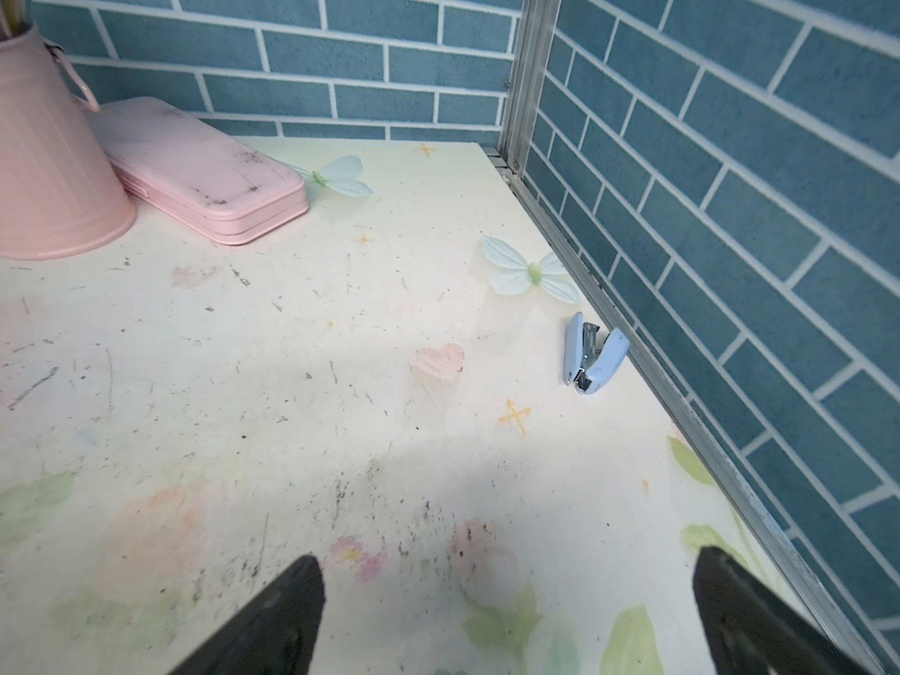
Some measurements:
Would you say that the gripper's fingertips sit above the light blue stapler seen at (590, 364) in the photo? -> No.
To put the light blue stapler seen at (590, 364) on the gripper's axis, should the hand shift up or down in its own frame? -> You'd move down.
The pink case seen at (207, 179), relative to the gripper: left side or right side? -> Left, I think.
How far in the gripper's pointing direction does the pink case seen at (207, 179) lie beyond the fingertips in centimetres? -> 27.6 cm forward.
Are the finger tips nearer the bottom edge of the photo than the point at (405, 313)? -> Yes.
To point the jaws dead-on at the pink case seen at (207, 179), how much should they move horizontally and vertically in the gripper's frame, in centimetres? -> Shift 23.6 cm left and 6.7 cm up.
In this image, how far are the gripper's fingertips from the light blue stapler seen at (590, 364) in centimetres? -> The gap is 20.6 cm.
